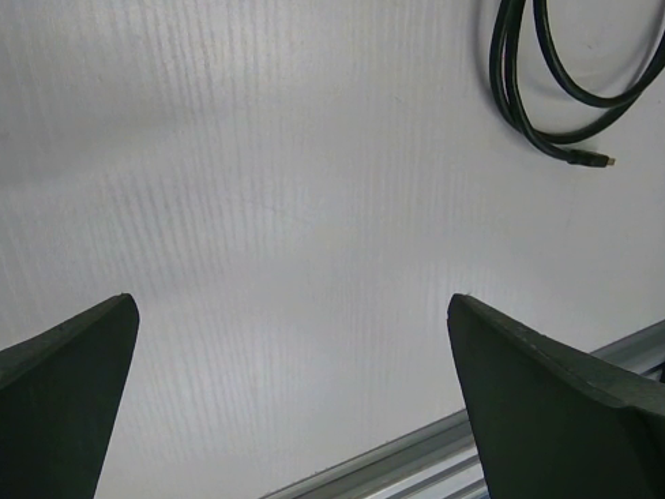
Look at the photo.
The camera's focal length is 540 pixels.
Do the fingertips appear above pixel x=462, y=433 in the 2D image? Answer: yes
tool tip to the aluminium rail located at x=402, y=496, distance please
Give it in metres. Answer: 0.272 metres
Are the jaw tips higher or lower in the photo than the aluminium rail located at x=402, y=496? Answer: higher
